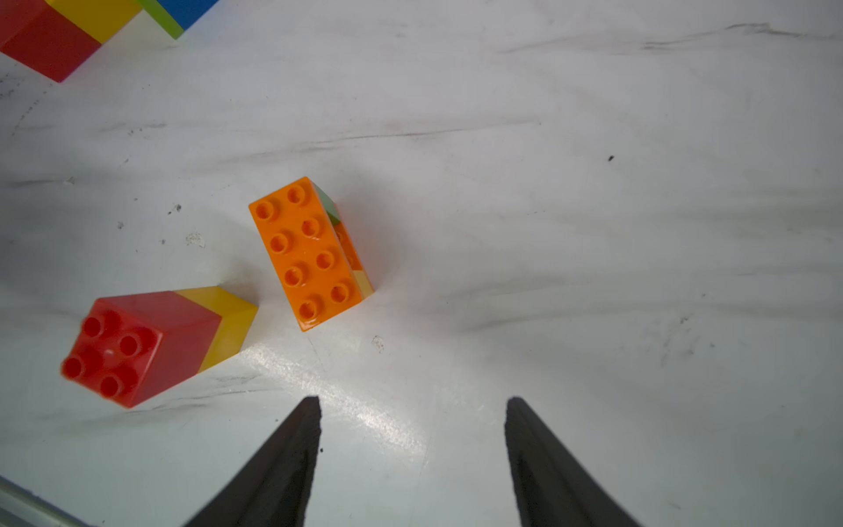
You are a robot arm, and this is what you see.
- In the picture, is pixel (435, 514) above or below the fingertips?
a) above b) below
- b) below
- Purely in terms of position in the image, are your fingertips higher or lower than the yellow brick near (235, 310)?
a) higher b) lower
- b) lower
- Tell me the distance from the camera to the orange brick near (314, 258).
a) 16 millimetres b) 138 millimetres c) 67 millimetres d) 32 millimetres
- b) 138 millimetres
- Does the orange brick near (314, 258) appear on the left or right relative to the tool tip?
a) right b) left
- b) left
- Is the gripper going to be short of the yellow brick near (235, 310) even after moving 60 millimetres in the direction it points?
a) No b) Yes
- b) Yes
